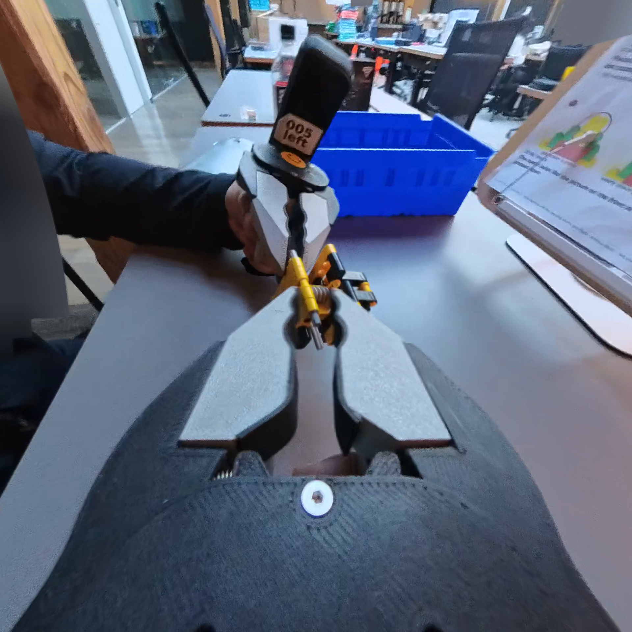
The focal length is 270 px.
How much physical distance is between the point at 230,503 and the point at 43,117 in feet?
3.82

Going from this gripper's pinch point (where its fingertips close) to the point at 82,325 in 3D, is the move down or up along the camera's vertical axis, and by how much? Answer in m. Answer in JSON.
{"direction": "down", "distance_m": 0.055}

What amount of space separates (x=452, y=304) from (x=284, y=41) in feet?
1.88

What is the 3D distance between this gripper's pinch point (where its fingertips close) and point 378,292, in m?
0.18

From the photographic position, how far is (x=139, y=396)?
0.725 ft

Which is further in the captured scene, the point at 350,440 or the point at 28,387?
the point at 28,387

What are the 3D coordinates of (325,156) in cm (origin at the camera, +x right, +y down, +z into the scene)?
(1.3, -21.3, 35.4)

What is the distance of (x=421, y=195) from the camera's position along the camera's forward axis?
418 mm

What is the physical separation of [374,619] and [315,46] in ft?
0.91

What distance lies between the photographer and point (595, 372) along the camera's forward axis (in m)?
0.26

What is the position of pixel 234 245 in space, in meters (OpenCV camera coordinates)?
(-0.105, -0.092, 0.343)

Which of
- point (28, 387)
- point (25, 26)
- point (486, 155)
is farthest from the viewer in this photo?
point (25, 26)

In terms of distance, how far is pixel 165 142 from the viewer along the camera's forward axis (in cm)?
301.5

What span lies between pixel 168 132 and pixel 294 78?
4.08 metres

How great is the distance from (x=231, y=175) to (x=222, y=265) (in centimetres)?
10.8

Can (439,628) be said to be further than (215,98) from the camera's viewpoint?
No

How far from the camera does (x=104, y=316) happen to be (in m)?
0.28

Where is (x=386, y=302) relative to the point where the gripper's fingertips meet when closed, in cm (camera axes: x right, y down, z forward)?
(8.2, -0.1, 15.5)

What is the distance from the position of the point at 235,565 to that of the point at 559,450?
269 millimetres

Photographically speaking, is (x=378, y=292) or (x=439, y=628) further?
(x=378, y=292)

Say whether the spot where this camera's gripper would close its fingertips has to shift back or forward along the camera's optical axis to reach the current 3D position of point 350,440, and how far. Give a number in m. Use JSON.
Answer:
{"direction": "back", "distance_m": 0.077}

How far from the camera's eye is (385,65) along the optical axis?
434.2cm

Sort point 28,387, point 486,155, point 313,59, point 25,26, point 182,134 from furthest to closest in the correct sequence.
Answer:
point 182,134 → point 25,26 → point 486,155 → point 28,387 → point 313,59

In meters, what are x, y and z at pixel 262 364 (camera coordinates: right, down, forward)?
(-0.017, 0.016, 0.086)

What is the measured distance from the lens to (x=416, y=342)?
271 millimetres

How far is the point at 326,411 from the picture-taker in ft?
0.72

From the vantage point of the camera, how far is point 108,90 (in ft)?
12.36
